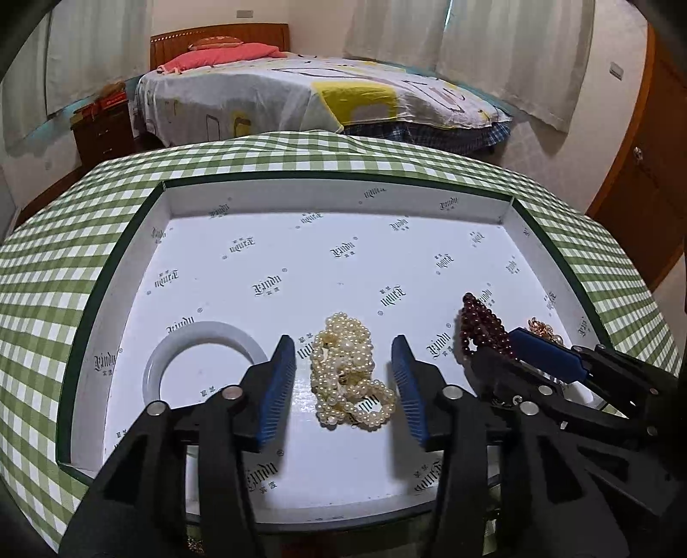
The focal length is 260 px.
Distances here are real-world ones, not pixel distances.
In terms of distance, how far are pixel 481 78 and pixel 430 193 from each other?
1.575 m

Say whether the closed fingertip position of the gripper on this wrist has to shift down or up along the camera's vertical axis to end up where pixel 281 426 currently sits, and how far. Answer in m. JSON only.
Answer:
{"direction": "down", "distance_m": 0.034}

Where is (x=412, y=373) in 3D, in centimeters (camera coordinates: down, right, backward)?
(3.5, 2.5, -9.0)

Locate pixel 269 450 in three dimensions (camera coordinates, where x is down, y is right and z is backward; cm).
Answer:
(7.8, -3.4, -9.7)

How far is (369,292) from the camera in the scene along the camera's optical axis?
0.165 meters

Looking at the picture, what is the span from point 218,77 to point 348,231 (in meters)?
0.670

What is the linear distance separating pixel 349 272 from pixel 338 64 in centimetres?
131.0

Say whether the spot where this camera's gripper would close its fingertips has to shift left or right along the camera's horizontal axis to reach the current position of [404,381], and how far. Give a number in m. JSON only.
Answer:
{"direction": "right", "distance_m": 0.024}

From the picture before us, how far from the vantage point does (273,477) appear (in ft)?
0.292

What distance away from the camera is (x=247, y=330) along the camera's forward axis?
137mm

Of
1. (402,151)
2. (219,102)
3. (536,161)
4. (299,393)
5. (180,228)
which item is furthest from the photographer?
(536,161)

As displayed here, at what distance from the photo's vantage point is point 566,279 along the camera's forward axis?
0.544ft

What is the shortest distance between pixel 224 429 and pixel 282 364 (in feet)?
0.138

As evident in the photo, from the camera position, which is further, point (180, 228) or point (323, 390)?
point (180, 228)

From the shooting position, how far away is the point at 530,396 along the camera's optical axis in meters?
0.080

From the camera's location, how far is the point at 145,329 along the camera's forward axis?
124mm

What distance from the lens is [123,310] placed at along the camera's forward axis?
0.122 meters

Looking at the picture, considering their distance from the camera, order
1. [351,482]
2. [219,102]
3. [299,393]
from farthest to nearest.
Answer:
[219,102], [299,393], [351,482]

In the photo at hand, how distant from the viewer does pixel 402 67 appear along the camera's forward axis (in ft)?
4.435

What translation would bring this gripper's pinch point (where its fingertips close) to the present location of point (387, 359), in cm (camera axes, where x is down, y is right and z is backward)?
(0.9, 2.3, -0.6)

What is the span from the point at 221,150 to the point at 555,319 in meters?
0.401

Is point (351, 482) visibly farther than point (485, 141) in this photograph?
No

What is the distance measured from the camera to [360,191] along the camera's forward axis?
0.208m

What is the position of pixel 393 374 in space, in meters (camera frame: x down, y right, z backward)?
(0.051, 0.026, -0.131)

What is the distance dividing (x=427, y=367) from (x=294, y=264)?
111 mm

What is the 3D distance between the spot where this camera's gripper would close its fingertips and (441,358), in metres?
0.058

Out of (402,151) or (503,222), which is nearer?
(503,222)
